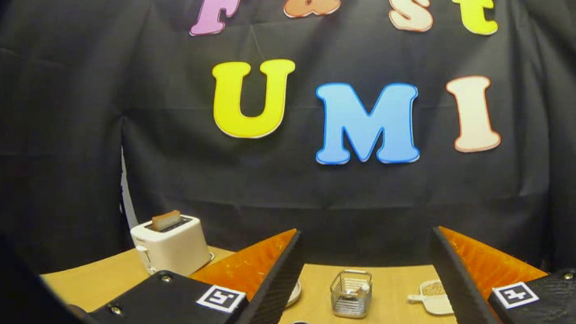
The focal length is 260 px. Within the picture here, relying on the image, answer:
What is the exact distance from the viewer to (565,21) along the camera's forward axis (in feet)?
1.153

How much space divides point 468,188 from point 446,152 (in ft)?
0.508

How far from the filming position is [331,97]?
78.4cm

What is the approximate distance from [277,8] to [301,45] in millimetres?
230

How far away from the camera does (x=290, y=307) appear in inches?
19.15

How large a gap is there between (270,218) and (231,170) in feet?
0.714

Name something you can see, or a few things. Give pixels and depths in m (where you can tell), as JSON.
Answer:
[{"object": "small white dish", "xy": [433, 297], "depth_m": 0.444}, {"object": "white toaster", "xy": [171, 244], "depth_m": 0.583}, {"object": "small wire basket", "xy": [351, 293]}]

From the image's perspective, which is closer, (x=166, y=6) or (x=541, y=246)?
(x=541, y=246)

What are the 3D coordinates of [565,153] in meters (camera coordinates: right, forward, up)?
(0.834, 0.473, -0.010)

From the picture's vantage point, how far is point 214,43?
90.4 centimetres

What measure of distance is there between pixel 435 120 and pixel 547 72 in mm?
494

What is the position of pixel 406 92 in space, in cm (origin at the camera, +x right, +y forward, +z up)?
(35.7, 72.1, 24.3)

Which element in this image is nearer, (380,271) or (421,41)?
(380,271)

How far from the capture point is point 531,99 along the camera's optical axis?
0.577 m

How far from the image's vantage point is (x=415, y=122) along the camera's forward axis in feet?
2.366

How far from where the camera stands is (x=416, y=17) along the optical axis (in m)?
0.708

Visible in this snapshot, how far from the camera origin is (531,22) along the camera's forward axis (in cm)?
53.5

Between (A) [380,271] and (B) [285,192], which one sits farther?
(B) [285,192]
